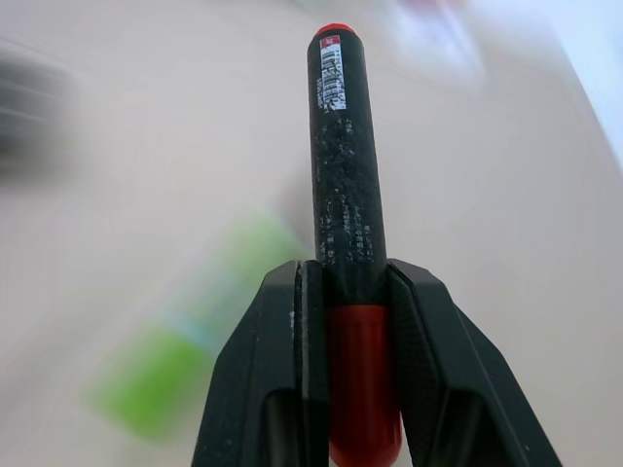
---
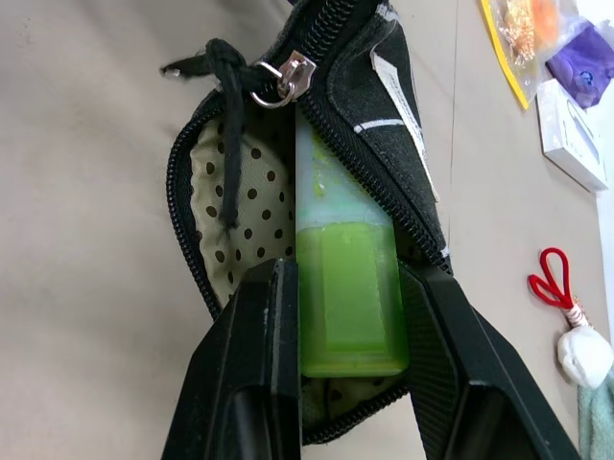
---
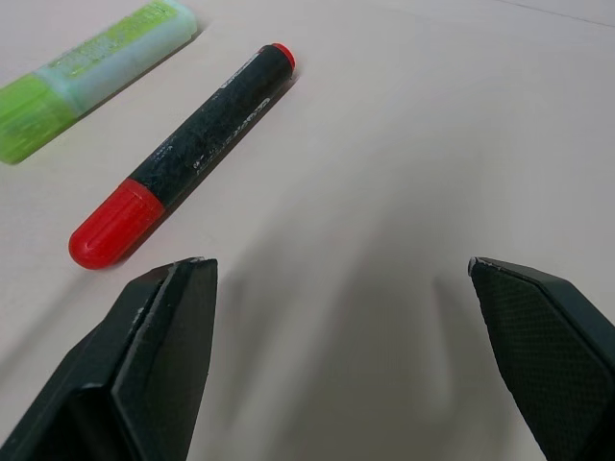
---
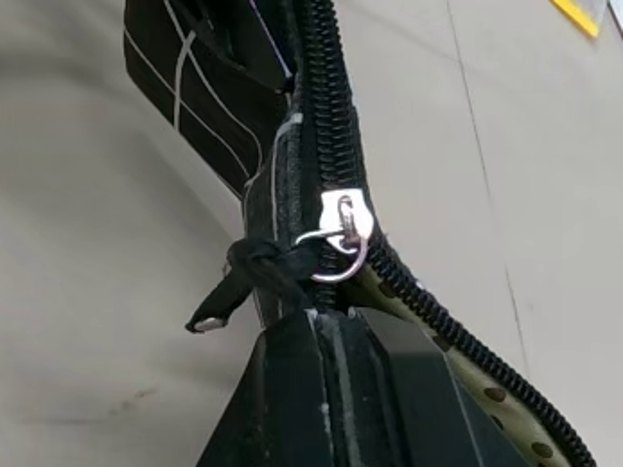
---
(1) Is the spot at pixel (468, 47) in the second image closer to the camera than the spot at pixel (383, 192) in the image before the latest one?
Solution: no
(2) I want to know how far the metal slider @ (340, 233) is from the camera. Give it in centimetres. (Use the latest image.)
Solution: approximately 10.1 cm
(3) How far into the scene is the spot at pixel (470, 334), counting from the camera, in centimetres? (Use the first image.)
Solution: approximately 6.8 cm
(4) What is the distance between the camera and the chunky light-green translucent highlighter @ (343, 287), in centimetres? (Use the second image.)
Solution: approximately 8.5 cm
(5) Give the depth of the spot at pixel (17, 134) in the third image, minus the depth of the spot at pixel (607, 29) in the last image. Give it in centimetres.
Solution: -38.3 cm
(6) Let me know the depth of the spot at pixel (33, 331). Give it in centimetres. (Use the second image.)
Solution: approximately 12.6 cm
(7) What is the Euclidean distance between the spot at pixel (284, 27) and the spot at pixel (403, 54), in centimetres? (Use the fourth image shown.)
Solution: approximately 26.4 cm
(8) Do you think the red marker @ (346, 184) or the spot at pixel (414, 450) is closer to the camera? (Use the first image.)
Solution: the spot at pixel (414, 450)
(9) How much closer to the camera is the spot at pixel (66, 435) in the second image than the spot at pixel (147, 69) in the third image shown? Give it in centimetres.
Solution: 4.6 cm
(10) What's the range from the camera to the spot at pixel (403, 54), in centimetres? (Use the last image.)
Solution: approximately 36.5 cm
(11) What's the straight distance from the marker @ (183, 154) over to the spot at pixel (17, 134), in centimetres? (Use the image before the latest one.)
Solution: approximately 6.7 cm
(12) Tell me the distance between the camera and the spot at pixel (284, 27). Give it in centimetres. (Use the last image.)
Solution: approximately 11.2 cm
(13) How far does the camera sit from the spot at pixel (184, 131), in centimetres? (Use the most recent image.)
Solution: approximately 15.2 cm
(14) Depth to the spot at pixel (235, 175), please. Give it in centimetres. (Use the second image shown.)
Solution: approximately 10.6 cm
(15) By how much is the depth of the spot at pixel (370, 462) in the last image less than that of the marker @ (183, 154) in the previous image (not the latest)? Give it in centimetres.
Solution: 6.8 cm
